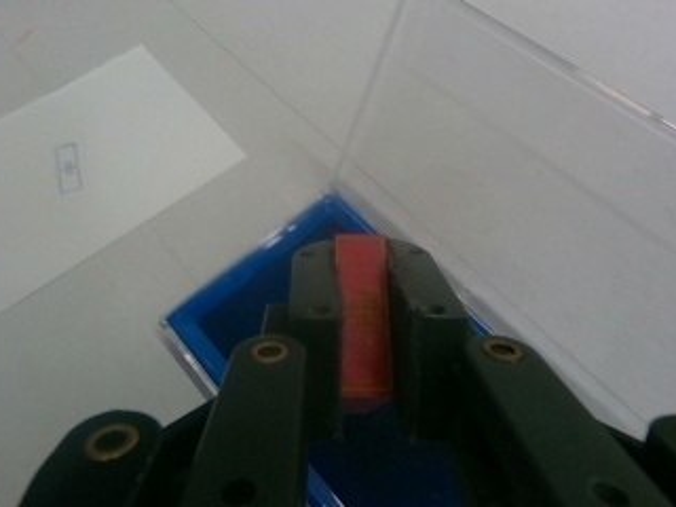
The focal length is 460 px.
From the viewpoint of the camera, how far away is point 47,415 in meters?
0.162

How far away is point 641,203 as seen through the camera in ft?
0.685

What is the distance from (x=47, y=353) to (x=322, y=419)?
0.144 m

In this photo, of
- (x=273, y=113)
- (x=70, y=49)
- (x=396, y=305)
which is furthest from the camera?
(x=70, y=49)

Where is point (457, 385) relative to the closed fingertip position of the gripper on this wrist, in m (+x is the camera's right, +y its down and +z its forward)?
(0.016, 0.015, -0.038)

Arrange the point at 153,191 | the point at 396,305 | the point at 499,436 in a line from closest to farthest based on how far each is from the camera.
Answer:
the point at 499,436 < the point at 396,305 < the point at 153,191

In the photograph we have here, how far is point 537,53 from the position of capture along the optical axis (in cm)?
25.3

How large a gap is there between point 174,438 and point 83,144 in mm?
205

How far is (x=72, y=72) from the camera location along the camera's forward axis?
0.244 m

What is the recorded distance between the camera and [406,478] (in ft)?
0.466

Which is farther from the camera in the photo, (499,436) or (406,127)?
(406,127)

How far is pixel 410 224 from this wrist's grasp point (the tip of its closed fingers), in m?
0.096

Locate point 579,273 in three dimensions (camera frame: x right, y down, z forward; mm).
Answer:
(99, 8, 193)

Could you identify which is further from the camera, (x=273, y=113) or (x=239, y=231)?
(x=273, y=113)

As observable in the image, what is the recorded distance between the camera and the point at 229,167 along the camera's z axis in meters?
0.215

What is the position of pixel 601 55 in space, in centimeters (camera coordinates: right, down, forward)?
(14.3, -10.7, 25.5)

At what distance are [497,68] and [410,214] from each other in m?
0.106

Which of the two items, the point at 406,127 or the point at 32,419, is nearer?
the point at 32,419

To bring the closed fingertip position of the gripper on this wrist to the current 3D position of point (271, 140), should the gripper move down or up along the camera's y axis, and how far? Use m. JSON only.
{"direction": "up", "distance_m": 0.062}

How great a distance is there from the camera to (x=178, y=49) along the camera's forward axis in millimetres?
253

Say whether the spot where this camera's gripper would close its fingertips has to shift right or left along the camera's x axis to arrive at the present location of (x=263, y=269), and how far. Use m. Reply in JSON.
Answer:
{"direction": "left", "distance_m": 0.032}

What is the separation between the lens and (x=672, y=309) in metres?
0.187

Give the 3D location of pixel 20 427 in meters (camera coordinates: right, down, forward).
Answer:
(-0.115, 0.063, 0.160)

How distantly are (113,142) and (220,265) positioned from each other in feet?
0.297

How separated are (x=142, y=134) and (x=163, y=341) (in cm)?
10.9

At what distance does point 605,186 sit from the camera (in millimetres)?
213

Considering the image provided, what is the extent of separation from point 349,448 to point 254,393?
95 millimetres
